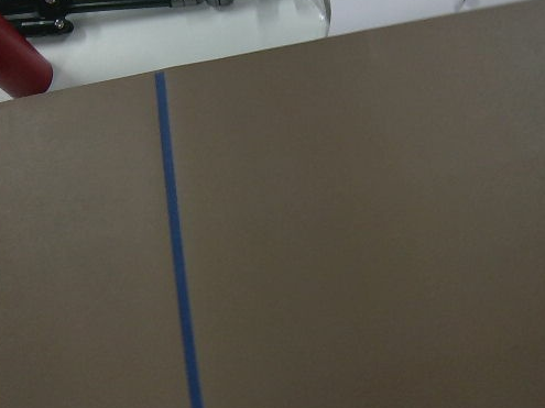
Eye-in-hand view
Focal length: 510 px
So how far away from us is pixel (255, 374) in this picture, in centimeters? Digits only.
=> 41.9
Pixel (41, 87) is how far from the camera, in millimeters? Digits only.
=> 642
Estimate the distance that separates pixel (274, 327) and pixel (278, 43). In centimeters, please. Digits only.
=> 35.5
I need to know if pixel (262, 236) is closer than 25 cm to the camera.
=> no
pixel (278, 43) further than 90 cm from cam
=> no
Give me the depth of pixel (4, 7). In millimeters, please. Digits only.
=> 650
